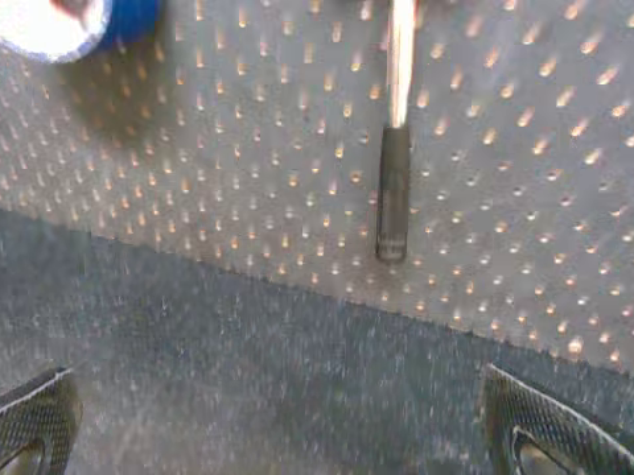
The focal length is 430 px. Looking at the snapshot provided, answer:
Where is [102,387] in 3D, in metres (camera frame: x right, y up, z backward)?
(-0.132, -0.093, -0.254)

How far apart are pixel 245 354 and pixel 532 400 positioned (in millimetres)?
225

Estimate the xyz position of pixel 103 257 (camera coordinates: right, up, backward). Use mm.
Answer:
(-172, -17, -333)

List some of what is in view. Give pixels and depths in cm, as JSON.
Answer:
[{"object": "hammer handle", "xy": [392, 172], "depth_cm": 25.5}, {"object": "tape roll", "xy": [70, 20], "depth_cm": 22.7}]

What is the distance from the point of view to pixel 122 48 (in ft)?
0.84

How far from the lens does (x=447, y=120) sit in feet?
0.78

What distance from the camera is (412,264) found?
298mm

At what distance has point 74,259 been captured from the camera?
32.8 cm

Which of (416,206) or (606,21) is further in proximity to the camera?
(416,206)

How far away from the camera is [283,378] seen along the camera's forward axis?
277 millimetres

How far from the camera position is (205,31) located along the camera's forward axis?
9.37 inches

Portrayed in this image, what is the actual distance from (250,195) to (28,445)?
233 mm

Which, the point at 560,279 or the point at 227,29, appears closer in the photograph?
the point at 227,29

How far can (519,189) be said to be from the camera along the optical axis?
0.821 ft

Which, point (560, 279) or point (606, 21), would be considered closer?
point (606, 21)

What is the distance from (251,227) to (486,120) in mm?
166

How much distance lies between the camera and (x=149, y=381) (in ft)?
0.86

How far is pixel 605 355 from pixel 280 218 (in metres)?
0.24
